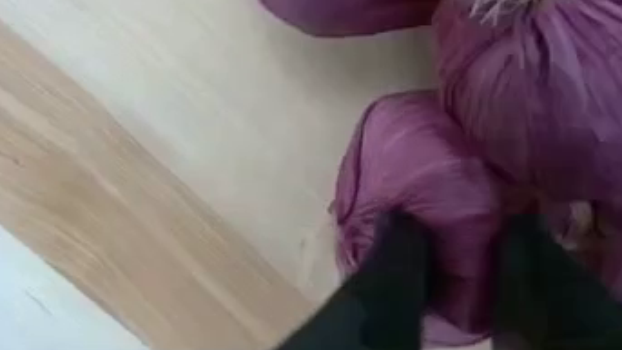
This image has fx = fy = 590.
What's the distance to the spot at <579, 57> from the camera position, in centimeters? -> around 8.5 cm
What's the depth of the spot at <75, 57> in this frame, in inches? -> around 5.6 in
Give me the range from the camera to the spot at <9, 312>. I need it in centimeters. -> around 15.5 cm
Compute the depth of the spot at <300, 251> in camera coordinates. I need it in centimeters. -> around 14.3 cm
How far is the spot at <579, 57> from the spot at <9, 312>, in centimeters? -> around 14.3 cm
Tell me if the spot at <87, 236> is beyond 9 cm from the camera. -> yes
